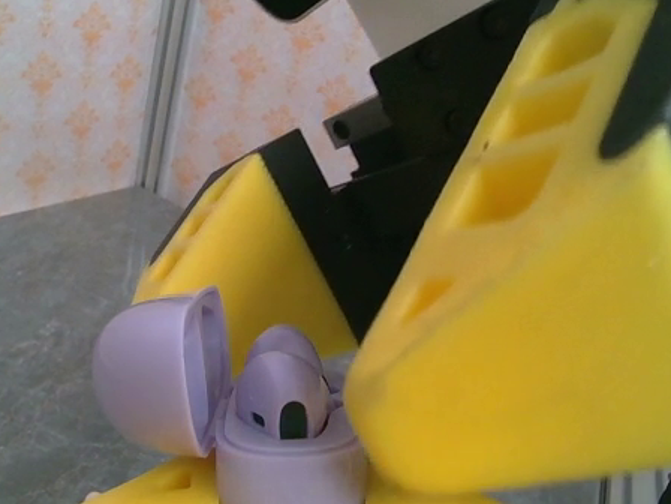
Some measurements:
closest to cam between the point at (102,183) and the lavender charging case at pixel (283,498)?
[1] the point at (102,183) [2] the lavender charging case at pixel (283,498)
2
Looking at this photo, what's the depth of the point at (122,104)?
[1] 40.8 cm [2] 168.2 cm [3] 20.1 cm [4] 82.8 cm
4
Say the depth of the point at (238,57).
[1] 82.3 cm [2] 185.8 cm [3] 123.6 cm [4] 54.7 cm
1
